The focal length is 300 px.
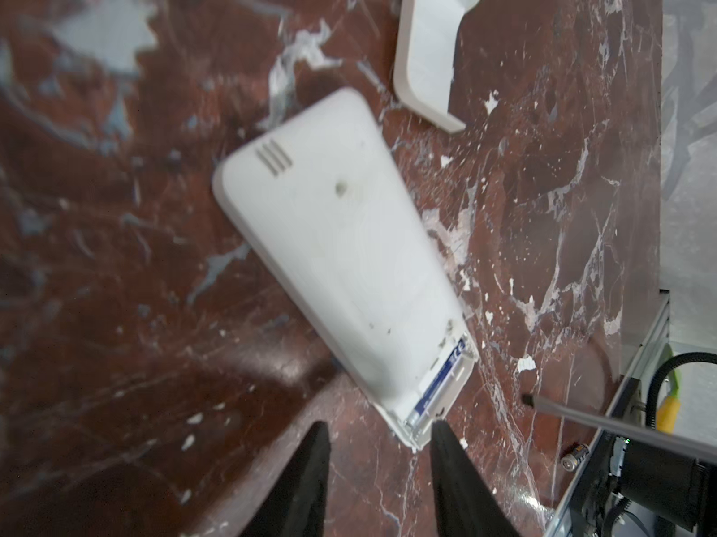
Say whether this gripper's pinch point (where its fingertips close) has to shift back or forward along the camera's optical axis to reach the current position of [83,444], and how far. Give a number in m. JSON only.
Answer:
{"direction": "back", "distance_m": 0.017}

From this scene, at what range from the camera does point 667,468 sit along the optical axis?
0.265 metres

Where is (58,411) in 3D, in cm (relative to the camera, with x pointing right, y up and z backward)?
(-6.8, -3.0, -7.4)

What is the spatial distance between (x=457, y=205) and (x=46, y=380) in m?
0.150

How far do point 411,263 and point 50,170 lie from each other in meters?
0.096

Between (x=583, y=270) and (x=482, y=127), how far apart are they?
0.573 ft

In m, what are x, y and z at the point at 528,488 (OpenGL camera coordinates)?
(0.126, -0.152, -0.214)

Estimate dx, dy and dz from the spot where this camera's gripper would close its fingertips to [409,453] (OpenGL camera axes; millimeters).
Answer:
(18, -31, -46)

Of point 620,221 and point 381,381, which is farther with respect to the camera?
point 620,221

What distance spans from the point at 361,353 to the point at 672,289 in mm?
633

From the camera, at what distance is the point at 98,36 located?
7.3 cm

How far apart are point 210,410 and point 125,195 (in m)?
0.059

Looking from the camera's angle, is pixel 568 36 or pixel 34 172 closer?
pixel 34 172

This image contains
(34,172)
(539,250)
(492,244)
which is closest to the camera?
(34,172)

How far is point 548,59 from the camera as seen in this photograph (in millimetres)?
190

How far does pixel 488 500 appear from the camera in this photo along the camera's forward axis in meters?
0.062

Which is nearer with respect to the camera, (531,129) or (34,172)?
(34,172)

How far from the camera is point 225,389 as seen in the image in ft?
0.307

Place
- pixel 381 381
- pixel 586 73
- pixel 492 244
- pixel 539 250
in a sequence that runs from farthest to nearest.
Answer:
pixel 586 73
pixel 539 250
pixel 492 244
pixel 381 381

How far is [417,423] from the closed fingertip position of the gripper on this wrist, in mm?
32

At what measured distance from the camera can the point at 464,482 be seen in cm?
6.6

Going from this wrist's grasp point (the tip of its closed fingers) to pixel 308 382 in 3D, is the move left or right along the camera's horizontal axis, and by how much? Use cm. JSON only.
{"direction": "left", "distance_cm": 2.4}

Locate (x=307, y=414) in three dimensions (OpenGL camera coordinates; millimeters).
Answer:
(-18, -49, -109)

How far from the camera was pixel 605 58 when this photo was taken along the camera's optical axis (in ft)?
0.810

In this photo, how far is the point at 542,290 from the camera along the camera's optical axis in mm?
206

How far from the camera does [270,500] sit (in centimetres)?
6.6

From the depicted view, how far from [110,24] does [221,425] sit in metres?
0.100
